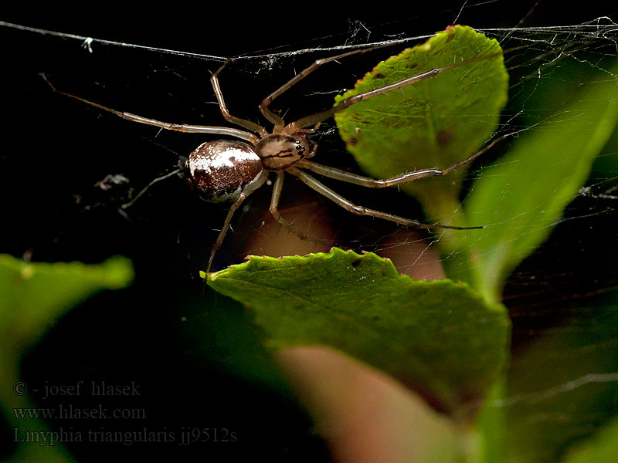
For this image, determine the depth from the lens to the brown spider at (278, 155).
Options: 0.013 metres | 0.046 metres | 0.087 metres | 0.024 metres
0.024 metres
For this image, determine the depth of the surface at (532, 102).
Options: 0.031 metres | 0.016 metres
0.016 metres
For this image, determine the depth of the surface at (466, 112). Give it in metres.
0.013 metres
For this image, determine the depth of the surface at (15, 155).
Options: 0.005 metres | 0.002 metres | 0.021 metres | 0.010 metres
0.021 metres
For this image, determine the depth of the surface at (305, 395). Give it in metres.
0.016 metres
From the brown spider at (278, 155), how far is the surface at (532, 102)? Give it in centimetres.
1.2 centimetres
